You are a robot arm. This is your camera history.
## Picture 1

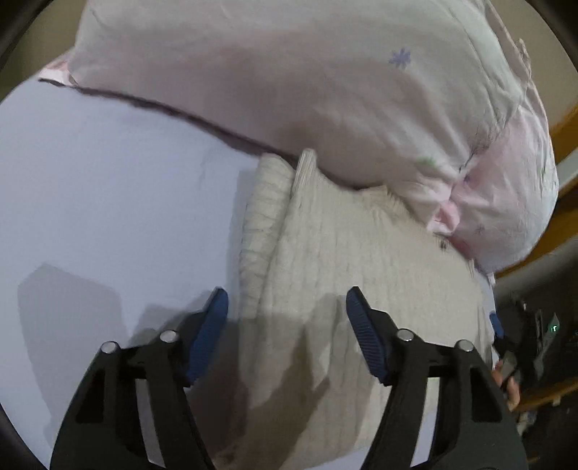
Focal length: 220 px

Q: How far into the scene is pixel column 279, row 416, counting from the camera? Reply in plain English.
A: The range from the camera to pixel column 279, row 416 is 7.9 cm.
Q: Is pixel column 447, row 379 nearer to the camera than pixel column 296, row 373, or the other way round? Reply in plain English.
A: Comparing pixel column 296, row 373 and pixel column 447, row 379, the smaller distance from the camera belongs to pixel column 447, row 379.
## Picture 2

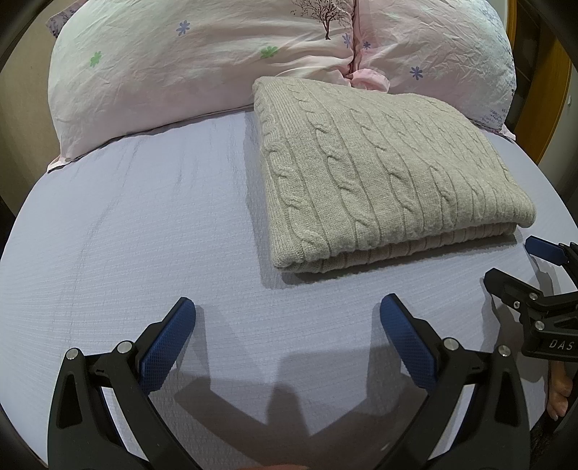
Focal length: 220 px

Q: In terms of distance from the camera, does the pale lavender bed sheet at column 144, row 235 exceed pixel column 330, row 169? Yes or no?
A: Yes.
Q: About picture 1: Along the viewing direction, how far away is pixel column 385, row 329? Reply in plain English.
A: The estimated depth of pixel column 385, row 329 from the camera is 7.6 cm.
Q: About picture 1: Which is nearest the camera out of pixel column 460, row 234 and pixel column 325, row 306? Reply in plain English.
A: In the depth comparison of pixel column 460, row 234 and pixel column 325, row 306, the closer one is pixel column 325, row 306.
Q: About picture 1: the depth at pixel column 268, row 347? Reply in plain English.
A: The distance from the camera to pixel column 268, row 347 is 9.6 cm.
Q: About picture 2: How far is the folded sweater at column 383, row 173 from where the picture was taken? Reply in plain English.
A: Relative to the camera, the folded sweater at column 383, row 173 sits at a depth of 10.8 cm.
